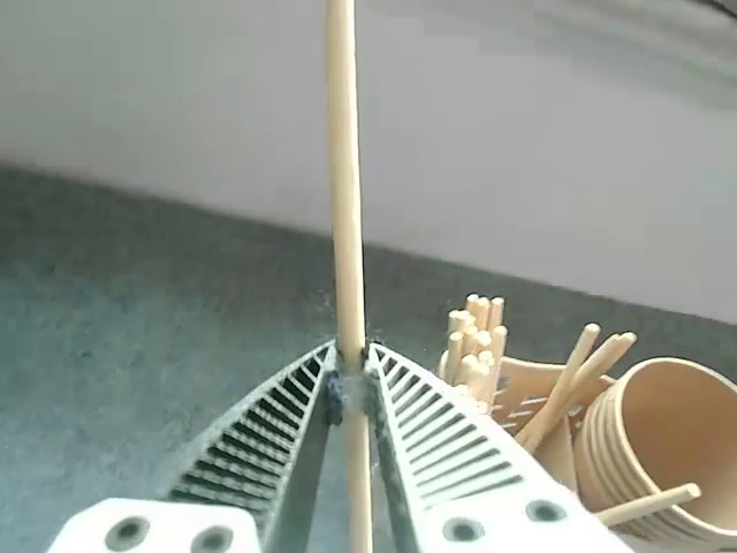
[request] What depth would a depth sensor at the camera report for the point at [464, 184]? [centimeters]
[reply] 43.8
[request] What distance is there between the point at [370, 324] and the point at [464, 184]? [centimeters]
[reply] 14.2
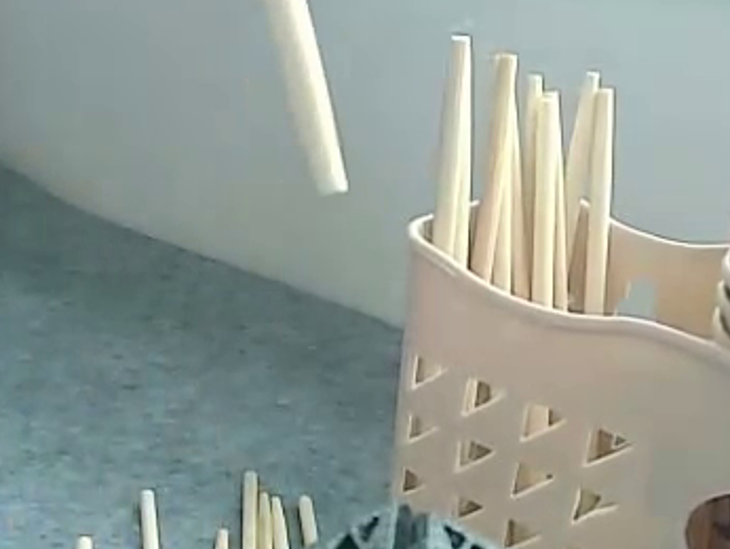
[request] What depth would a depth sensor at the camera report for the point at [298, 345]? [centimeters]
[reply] 52.0
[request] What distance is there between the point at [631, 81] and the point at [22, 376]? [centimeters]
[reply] 31.9
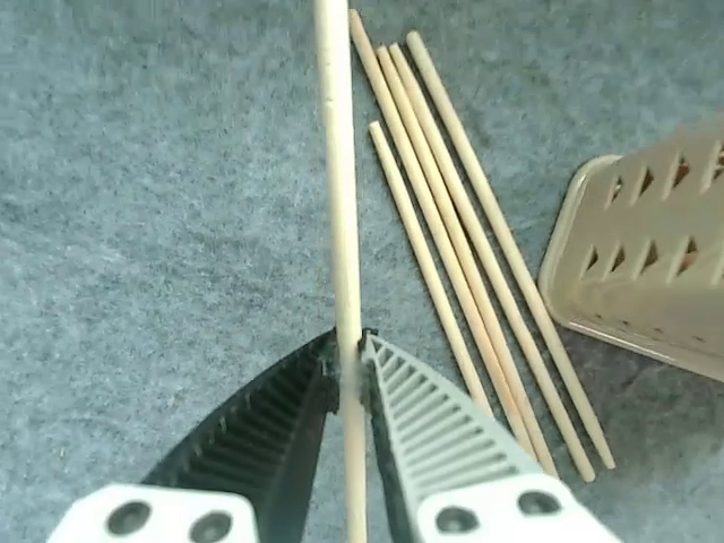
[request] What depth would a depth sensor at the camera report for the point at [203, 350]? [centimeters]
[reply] 19.8
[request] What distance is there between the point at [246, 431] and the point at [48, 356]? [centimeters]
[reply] 13.7
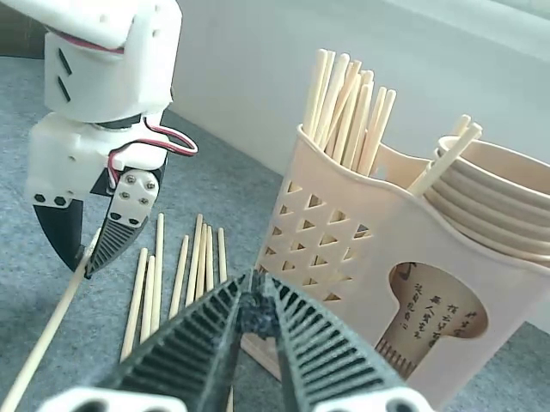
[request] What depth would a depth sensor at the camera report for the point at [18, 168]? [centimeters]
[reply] 35.9
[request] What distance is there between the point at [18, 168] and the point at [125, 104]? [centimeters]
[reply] 24.1
